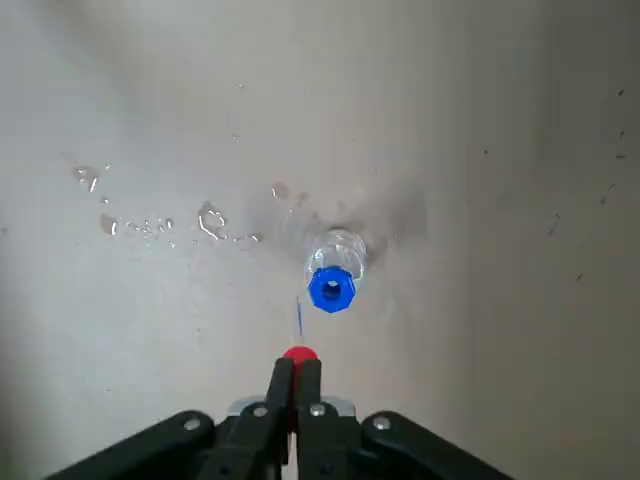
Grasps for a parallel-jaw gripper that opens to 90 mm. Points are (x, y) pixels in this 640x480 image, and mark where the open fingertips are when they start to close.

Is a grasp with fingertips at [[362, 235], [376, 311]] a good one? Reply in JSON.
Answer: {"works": false, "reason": "slips"}

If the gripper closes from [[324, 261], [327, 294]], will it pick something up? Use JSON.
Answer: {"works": false, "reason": "too_narrow"}

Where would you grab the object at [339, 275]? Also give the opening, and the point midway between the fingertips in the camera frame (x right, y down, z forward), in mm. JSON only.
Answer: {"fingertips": [[301, 270], [367, 285]], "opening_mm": 57, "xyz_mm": [11, 31, 323]}

